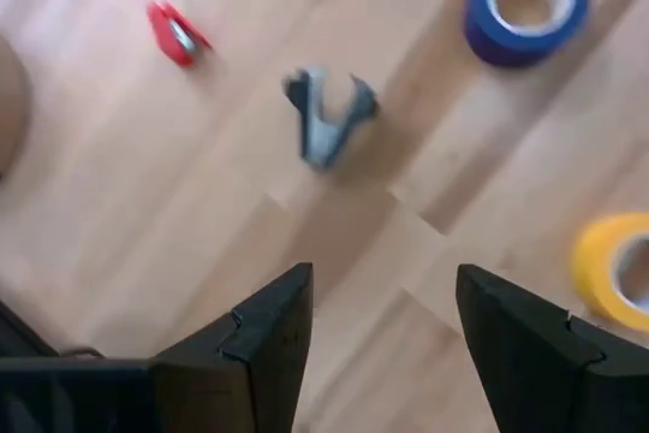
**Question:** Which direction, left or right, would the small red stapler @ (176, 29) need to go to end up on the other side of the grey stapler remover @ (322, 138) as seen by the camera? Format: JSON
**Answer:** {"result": "right"}

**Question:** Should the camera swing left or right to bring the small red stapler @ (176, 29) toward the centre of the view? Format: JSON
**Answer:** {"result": "left"}

